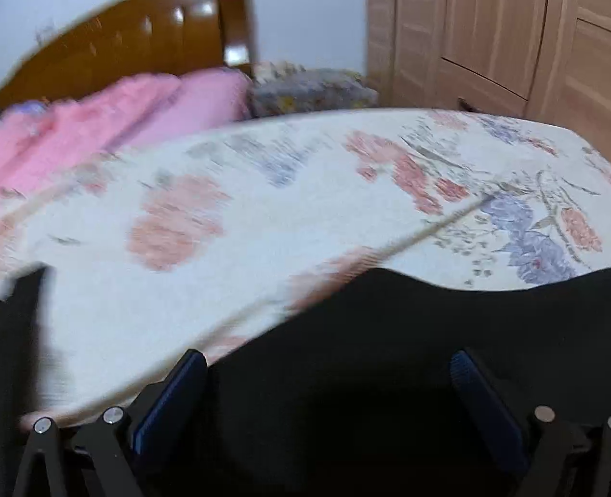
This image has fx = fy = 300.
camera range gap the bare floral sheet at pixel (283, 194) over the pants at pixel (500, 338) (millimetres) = 113
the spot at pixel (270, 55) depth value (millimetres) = 1341
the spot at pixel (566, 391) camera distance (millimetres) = 79
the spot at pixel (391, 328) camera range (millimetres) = 111
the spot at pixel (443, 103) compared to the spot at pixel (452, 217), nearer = spot at pixel (452, 217)
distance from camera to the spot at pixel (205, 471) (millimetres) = 83
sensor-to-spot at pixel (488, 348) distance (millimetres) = 103
